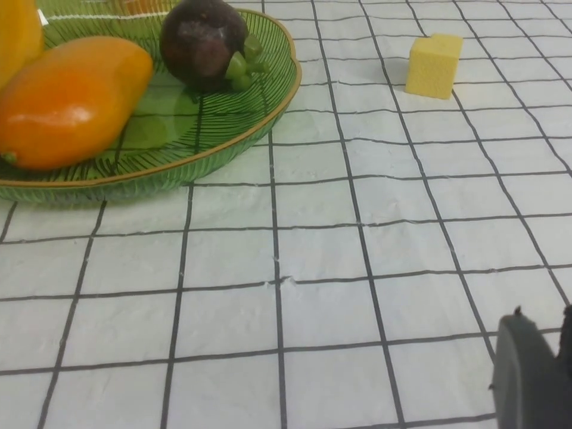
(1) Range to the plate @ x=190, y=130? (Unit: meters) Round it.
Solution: 0.36 meters
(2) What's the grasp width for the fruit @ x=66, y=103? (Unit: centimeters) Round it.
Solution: 6 centimeters
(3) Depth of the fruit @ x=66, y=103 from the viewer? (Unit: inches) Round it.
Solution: 12 inches
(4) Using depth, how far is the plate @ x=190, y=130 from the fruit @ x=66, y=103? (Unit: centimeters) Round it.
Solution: 8 centimeters
